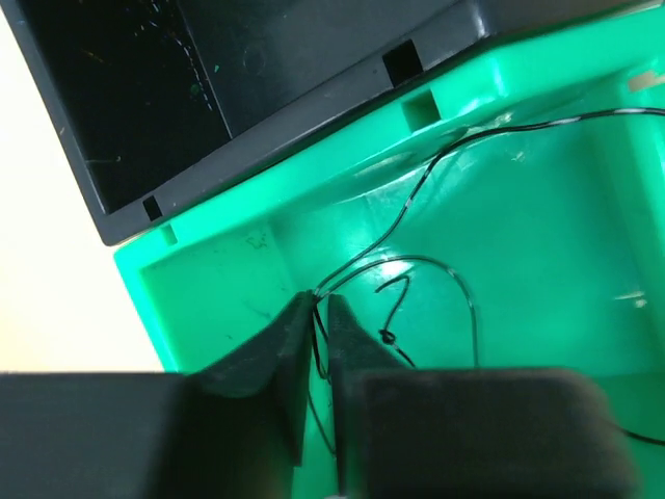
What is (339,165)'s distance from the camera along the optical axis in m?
0.094

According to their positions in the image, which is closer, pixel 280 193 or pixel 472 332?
pixel 280 193

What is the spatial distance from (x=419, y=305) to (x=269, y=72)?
12.2 cm

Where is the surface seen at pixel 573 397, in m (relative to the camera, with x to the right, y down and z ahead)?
(0.020, 0.012, 0.033)

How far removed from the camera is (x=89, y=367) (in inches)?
13.66

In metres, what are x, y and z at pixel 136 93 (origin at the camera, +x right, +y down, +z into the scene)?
(-0.080, -0.065, 0.162)

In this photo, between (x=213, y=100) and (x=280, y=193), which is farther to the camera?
(x=213, y=100)

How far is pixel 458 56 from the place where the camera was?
7.4cm

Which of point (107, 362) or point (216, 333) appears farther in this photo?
point (107, 362)

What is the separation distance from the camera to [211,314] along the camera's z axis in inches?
6.47

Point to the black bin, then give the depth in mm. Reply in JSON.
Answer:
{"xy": [115, 73], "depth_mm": 156}

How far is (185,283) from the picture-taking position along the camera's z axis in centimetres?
15.7

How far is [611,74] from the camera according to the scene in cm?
8.4

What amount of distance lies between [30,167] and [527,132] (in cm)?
33.6

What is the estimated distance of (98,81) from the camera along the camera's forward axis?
14.9 cm

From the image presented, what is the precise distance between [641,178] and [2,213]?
1.426 feet

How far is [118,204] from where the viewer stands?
144mm

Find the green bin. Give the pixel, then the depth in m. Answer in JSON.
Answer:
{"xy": [561, 239], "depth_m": 0.144}

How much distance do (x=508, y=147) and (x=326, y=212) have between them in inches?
3.16
